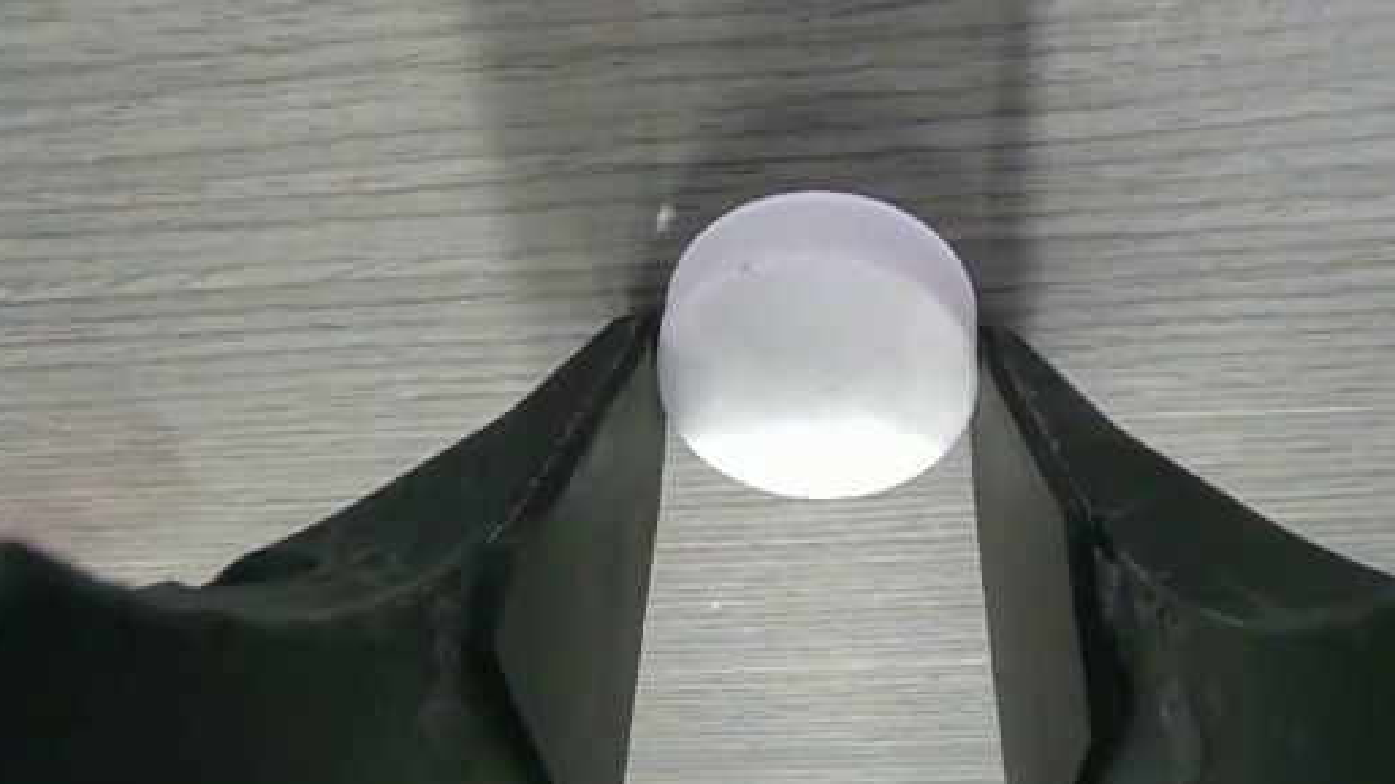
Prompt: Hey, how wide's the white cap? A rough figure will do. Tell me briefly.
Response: The white cap is roughly 0.04 metres across.

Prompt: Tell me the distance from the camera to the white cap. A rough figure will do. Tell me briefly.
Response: The white cap is at a depth of 0.13 metres.

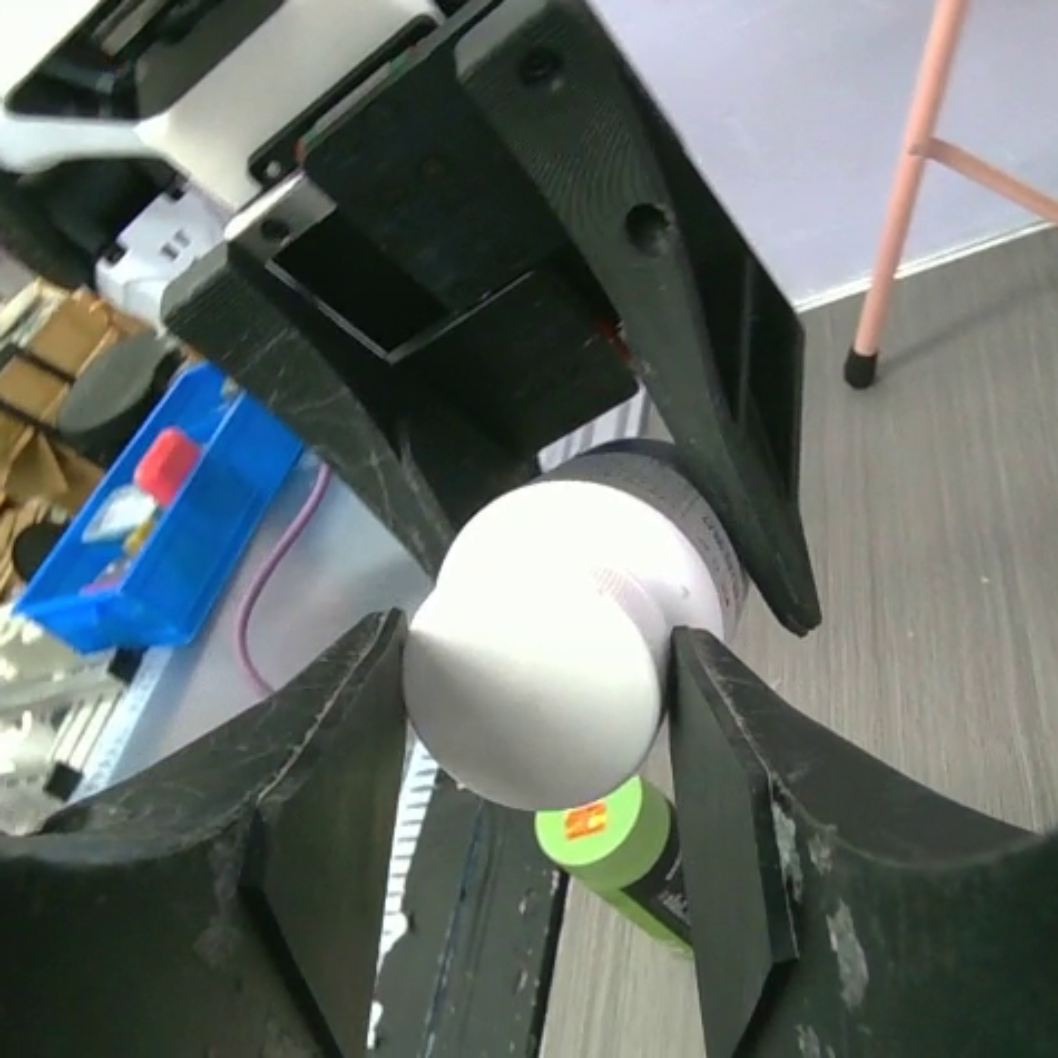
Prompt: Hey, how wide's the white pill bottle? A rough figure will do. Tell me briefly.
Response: The white pill bottle is roughly 0.04 metres across.

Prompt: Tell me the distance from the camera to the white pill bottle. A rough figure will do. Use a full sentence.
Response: The white pill bottle is at a depth of 0.14 metres.

